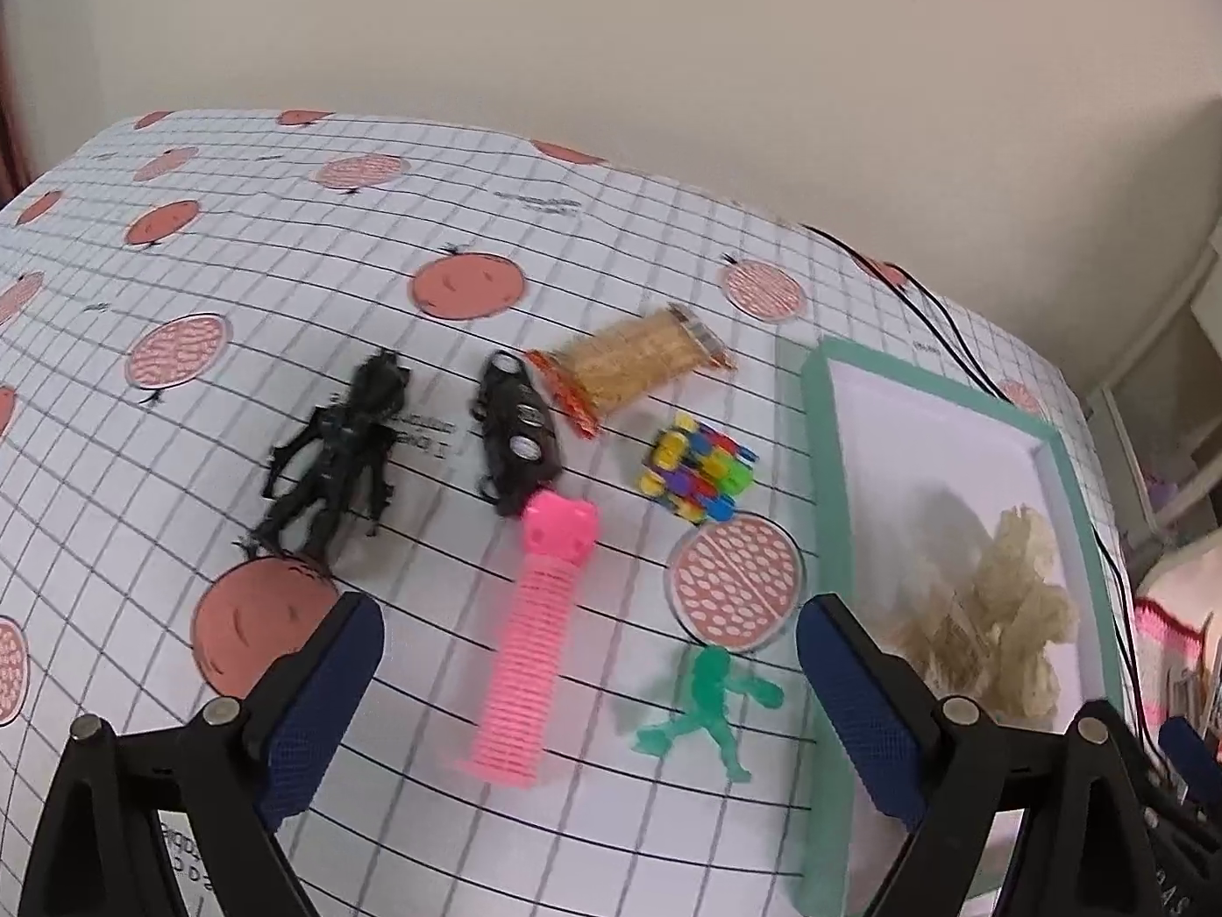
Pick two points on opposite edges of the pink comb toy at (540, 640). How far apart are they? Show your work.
Actual size ≈ 2.2 cm
Endpoints: (501, 631), (564, 646)
Size in pixels = √((564 - 501)² + (646 - 631)²) = 65 px
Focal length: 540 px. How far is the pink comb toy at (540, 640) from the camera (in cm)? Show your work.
Distance from the camera = focal length · actual size / size in pixels = 540 · 2.2 / 65 = 18.3 cm
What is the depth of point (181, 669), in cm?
15.7
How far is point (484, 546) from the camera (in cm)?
21.4
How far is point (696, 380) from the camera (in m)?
0.287
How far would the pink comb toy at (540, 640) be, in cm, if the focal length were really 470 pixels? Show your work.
Distance from the camera = focal length · actual size / size in pixels = 470 · 2.2 / 65 = 15.9 cm
